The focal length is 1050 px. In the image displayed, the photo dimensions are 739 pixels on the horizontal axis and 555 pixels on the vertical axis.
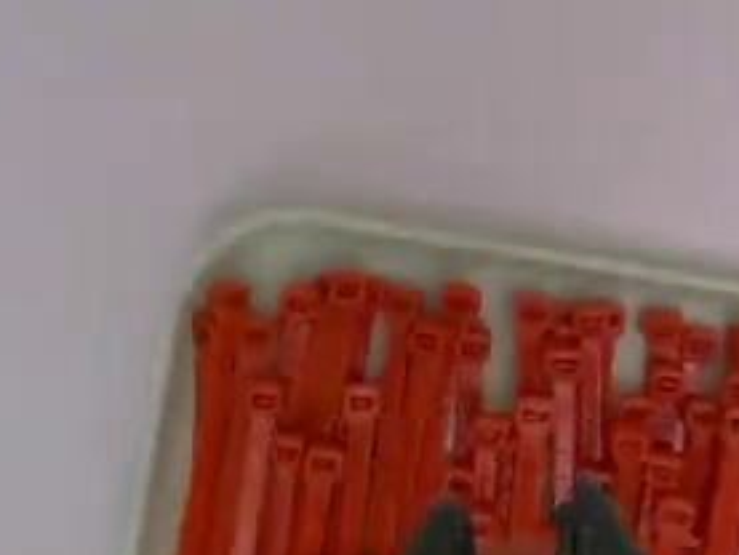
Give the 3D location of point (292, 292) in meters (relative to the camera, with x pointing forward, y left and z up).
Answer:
(0.269, 0.019, -0.003)

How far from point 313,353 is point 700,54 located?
0.416 feet

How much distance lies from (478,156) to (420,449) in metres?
0.076

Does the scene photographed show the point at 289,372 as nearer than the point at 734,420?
No

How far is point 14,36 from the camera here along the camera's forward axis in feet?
0.938

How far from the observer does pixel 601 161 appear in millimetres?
266

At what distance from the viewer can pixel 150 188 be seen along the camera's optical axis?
0.283 m

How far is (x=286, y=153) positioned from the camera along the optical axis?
27.7 cm

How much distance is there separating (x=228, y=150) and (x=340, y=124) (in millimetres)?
30

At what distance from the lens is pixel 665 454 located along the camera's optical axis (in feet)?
0.836

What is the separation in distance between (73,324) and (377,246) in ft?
0.272

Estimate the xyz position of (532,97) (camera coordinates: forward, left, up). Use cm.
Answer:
(26.8, -4.3, 4.7)

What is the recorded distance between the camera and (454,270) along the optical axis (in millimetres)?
268

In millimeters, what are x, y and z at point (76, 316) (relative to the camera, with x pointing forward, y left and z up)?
(287, 76, -9)

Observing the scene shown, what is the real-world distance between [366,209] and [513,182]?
1.53 inches

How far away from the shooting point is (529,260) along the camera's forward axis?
0.265 metres

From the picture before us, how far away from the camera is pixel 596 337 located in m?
0.258

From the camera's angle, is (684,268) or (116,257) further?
(116,257)

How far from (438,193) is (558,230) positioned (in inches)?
1.29

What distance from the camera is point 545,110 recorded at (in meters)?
0.268
